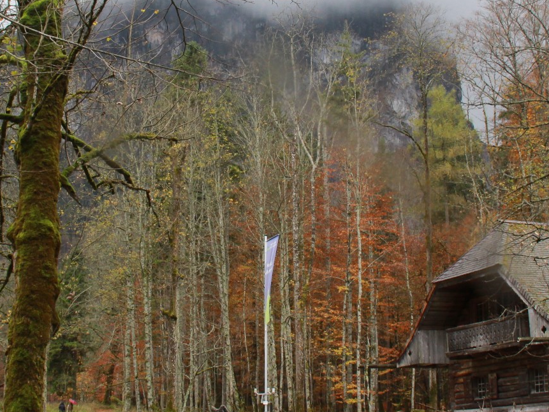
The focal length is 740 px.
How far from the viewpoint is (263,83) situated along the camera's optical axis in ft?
102

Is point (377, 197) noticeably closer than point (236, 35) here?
No

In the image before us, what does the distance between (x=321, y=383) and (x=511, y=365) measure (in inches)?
614

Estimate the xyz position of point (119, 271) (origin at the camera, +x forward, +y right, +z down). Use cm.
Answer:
(3356, -709, 295)

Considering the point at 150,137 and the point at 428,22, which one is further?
the point at 428,22

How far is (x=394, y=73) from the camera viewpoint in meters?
37.6

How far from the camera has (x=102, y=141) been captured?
1091 cm

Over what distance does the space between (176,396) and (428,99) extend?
18.3m

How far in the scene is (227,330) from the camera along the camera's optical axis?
29015 millimetres

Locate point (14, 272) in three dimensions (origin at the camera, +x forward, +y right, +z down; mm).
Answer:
(9192, -3264, 828)

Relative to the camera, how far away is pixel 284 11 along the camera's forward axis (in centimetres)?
454

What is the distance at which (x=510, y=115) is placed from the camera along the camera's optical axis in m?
24.8

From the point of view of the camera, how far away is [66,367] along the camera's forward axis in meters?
48.3

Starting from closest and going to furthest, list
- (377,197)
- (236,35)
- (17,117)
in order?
(17,117)
(236,35)
(377,197)

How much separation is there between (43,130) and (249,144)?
22282 mm

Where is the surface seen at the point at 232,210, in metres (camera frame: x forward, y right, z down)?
(36.36, -2.11, 0.20)

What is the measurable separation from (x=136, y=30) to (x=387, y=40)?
29.6 meters

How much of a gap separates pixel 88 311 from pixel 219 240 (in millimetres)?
8470

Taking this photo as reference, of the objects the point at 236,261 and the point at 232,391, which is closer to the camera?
the point at 232,391

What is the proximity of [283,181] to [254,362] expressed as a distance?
1348 cm

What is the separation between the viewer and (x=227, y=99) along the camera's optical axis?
100ft

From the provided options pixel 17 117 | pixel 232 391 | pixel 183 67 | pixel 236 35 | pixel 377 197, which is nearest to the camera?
pixel 183 67

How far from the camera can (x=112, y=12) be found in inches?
270
